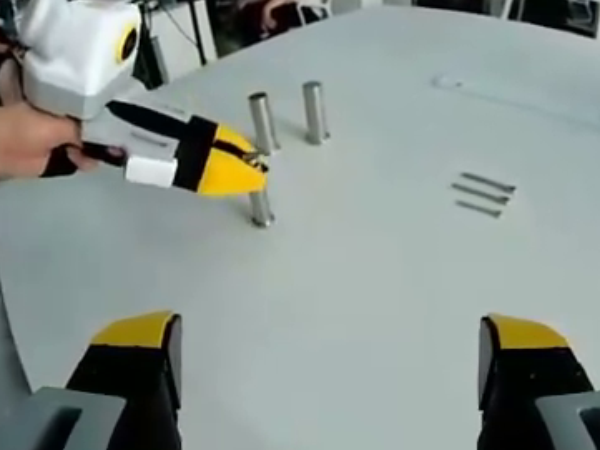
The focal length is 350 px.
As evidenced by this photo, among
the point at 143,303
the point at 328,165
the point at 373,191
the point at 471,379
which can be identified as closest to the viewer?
the point at 471,379

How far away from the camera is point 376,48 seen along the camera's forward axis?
0.599 metres

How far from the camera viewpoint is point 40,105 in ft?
0.539

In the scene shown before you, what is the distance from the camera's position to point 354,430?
16.2 centimetres

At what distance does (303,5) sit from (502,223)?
2.412 metres

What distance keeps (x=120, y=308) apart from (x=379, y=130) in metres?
0.311

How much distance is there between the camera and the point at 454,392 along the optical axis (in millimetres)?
166

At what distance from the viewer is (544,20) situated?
106.91 inches

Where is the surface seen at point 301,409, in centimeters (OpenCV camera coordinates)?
(0.0, 10.2, 17.5)

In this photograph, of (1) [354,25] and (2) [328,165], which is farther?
(1) [354,25]

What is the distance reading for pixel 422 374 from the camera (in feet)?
0.585

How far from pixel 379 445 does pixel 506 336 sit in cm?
10.6

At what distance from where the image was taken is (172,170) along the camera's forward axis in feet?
0.670

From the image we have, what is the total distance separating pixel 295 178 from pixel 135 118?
0.511ft

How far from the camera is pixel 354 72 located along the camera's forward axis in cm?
51.2

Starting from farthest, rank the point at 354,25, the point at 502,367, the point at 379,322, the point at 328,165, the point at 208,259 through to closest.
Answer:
the point at 354,25 → the point at 328,165 → the point at 208,259 → the point at 379,322 → the point at 502,367

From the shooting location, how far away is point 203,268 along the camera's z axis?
0.852 feet

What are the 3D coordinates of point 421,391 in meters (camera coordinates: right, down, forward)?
(0.064, 0.094, 0.171)

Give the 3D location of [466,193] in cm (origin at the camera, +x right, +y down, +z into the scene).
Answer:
(14.2, -2.3, 27.8)

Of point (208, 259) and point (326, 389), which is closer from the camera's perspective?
point (326, 389)

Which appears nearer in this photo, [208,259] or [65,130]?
[65,130]

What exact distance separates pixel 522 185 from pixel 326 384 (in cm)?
23.9

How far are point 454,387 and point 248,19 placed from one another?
8.568 feet
